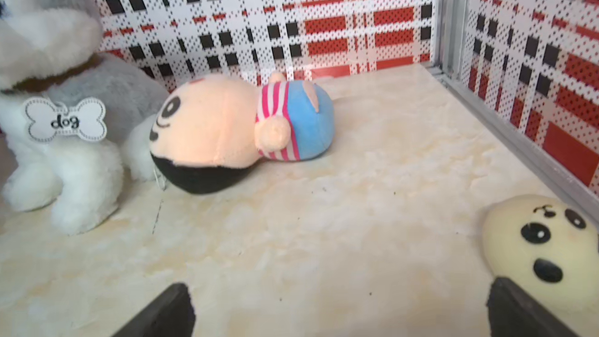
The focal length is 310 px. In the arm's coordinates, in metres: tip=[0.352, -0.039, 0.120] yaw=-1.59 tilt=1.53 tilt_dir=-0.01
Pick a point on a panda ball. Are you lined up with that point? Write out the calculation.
Panda ball: at (545, 250)
Spot straight below the gripper: below the image
Error right in the image ≈ 0.117 m
Error up in the image ≈ 0.072 m
Image right, in the arm's axes = (cos(yaw), sin(yaw)) = (cos(-1.59), sin(-1.59)) = (-0.019, -1.000)
Image up, in the arm's axes = (-sin(yaw), cos(yaw)) = (1.000, -0.019)
Move = error right * image right + error up * image up = 0.117 * (-0.019, -1.000) + 0.072 * (1.000, -0.019) = (0.070, -0.118) m
Target = tip + move = (0.352, -0.039) + (0.070, -0.118) = (0.422, -0.157) m
Length of the move = sqrt(0.070^2 + (-0.118)^2) = 0.137 m
Lined up (within 0.02 m)? 0.137 >= 0.02, so no
